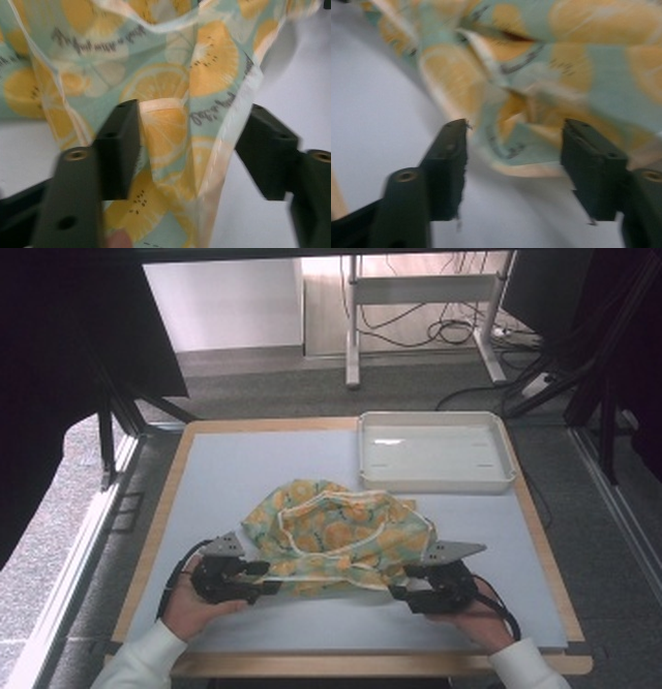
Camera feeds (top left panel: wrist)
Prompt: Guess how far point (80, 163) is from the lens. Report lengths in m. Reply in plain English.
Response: In this image, the depth of point (80, 163) is roughly 0.069 metres.

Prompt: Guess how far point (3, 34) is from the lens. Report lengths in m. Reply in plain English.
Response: In this image, the depth of point (3, 34) is roughly 0.138 metres.

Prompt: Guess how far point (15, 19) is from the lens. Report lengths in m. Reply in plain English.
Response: In this image, the depth of point (15, 19) is roughly 0.121 metres.

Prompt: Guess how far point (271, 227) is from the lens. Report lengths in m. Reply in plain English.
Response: In this image, the depth of point (271, 227) is roughly 0.135 metres.

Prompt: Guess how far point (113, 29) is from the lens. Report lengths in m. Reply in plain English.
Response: In this image, the depth of point (113, 29) is roughly 0.104 metres.

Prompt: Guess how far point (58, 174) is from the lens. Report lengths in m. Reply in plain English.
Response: In this image, the depth of point (58, 174) is roughly 0.065 metres.

